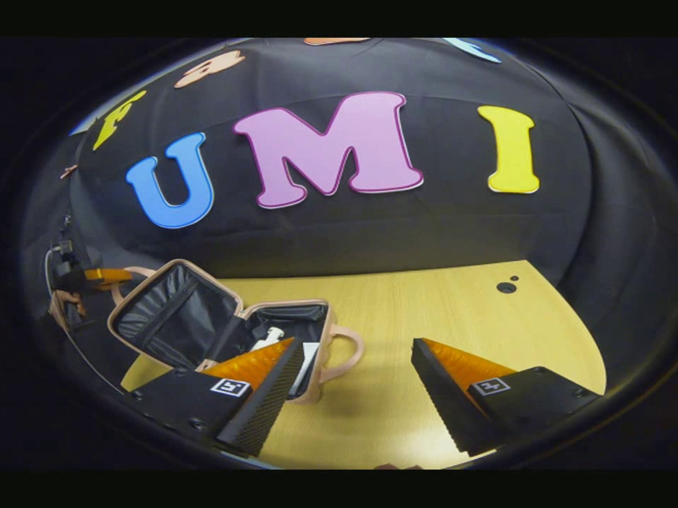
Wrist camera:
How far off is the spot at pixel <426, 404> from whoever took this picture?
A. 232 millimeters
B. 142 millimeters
A

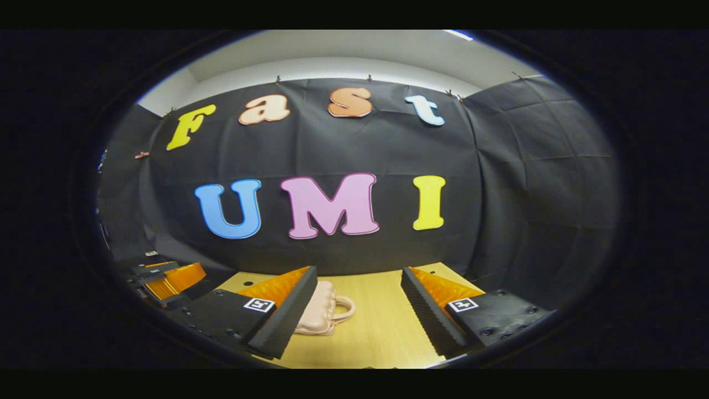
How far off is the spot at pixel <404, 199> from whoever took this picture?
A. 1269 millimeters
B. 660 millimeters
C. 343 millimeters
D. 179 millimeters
B

